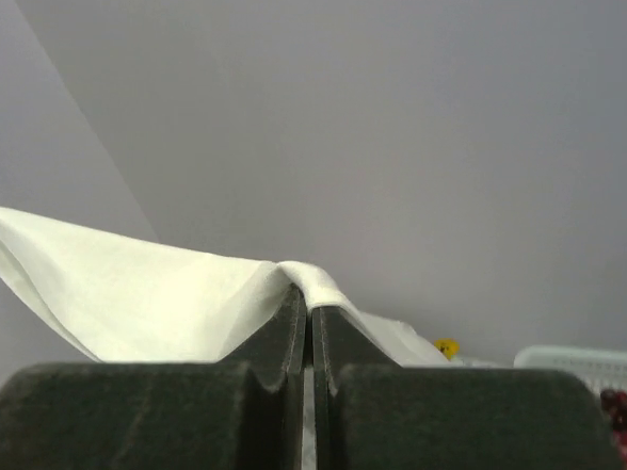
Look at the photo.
Let me know the depth of point (571, 47). Round it. about 42 cm
What's the depth to point (603, 169)? Round it. about 47 cm
What is the true 3D distance from point (322, 112) to point (546, 254)? Round it. about 37 cm
What's the depth of point (546, 254) in this frame? Round it. about 57 cm
Estimate the camera's range to point (439, 221). Round it. about 62 cm
does point (322, 112) exceed 120 cm in distance from the camera no
Could you estimate how far point (624, 175) is from the camera? Round it. about 46 cm
So how far away from us is point (315, 10) in this picture? Round it. about 52 cm
